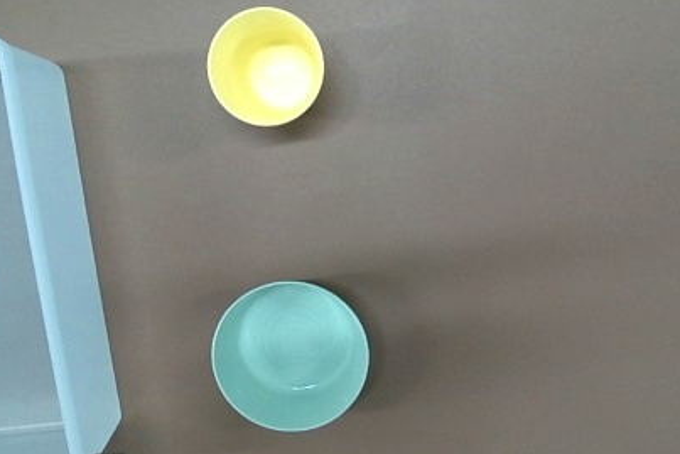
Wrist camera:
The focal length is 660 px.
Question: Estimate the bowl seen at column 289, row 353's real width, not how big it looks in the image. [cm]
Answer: approximately 12.2 cm

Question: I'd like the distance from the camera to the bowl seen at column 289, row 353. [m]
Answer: approximately 0.530 m

